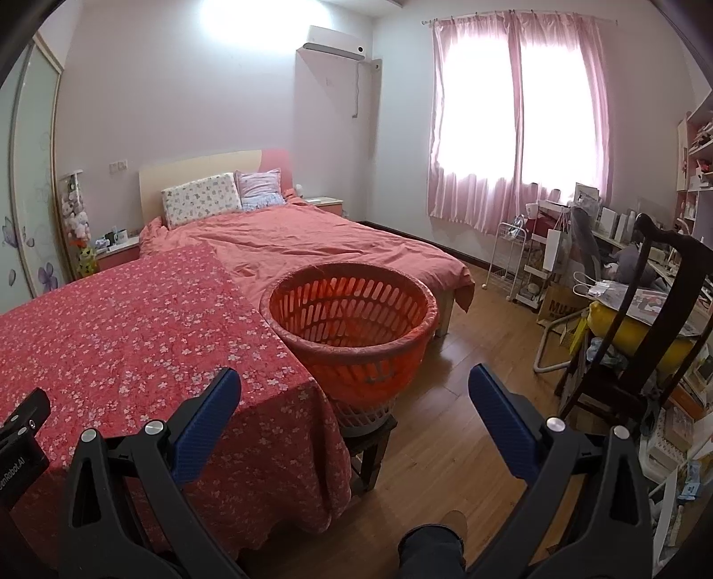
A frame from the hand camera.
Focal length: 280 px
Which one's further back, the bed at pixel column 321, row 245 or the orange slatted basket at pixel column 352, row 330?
The bed
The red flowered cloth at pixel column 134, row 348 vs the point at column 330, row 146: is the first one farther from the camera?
No
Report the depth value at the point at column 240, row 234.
Around 5.3 feet
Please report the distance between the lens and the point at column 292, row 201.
Around 7.7 feet
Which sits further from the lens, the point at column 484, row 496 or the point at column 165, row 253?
The point at column 484, row 496
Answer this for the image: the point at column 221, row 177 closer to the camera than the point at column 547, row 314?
No
